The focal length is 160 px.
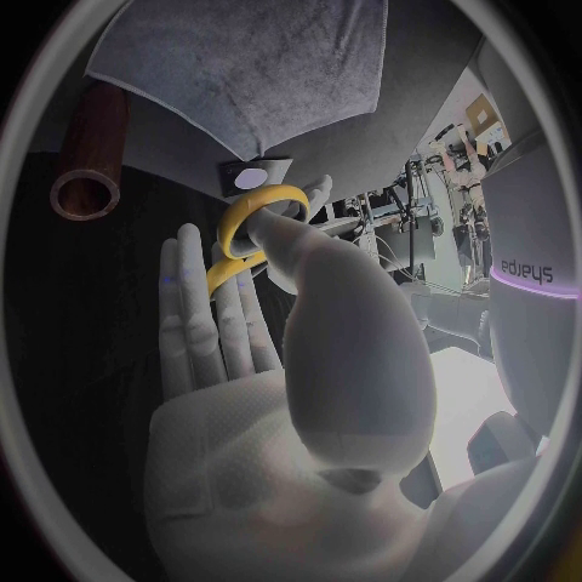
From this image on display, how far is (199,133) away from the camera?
0.642 feet

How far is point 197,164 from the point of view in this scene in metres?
0.26

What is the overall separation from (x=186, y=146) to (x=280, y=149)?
189 millimetres

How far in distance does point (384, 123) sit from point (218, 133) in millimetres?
338

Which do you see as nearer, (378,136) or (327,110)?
(327,110)

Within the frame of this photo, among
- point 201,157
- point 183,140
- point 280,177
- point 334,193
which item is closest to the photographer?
point 183,140

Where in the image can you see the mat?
[243,62]

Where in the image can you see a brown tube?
[91, 164]

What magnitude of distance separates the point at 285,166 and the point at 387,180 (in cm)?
44.8

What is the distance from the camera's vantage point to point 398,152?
13.63 inches

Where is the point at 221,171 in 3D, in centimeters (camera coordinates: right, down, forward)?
(-14.3, -20.6, 30.4)

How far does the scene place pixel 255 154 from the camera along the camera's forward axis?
0.29 m

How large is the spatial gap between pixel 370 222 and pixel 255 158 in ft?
3.77

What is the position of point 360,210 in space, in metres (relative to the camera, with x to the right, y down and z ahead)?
(0.737, -0.632, 1.459)

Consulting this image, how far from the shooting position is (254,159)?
309 millimetres

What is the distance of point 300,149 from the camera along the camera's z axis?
31.2cm

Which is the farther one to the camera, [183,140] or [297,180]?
[297,180]

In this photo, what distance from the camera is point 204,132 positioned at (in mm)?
198

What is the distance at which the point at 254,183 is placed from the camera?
0.39 meters
